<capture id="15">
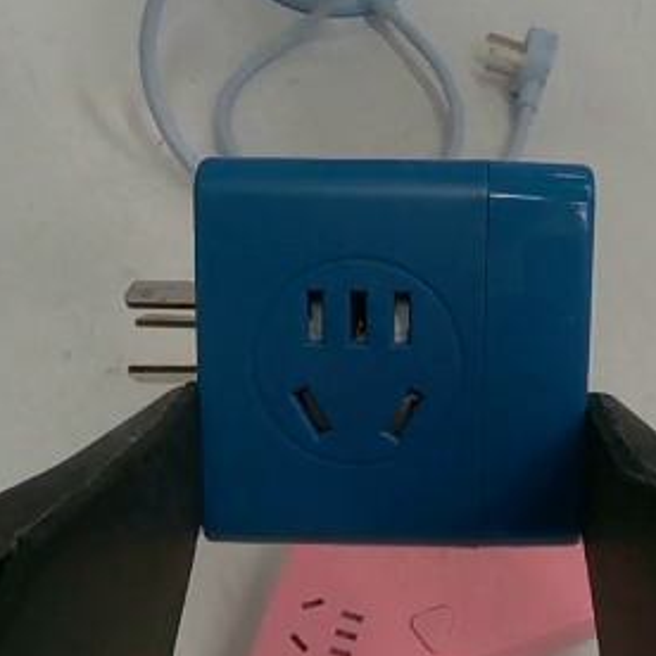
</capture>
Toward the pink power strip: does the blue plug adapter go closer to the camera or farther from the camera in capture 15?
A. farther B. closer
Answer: A
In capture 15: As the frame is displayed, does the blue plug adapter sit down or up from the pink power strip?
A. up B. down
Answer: A
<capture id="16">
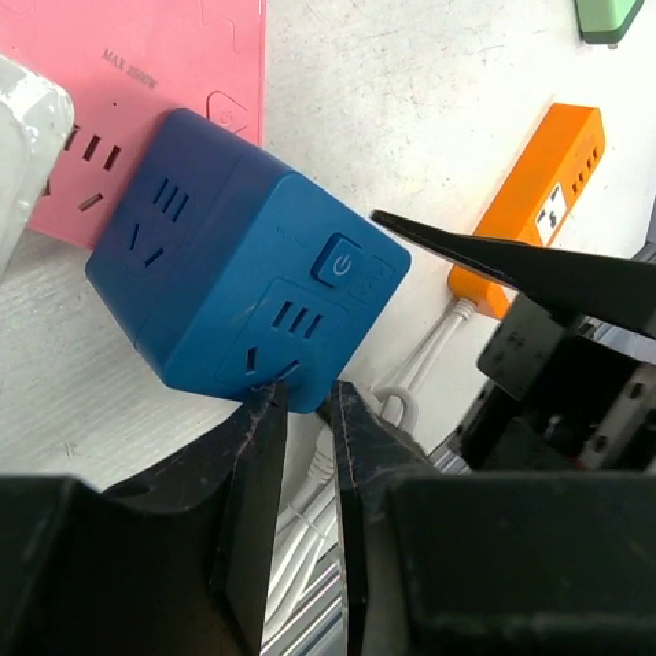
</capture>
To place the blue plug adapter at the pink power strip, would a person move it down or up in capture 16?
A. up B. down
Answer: A
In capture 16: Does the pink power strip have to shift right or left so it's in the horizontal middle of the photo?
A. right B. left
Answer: A
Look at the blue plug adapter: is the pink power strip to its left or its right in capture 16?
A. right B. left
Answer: B
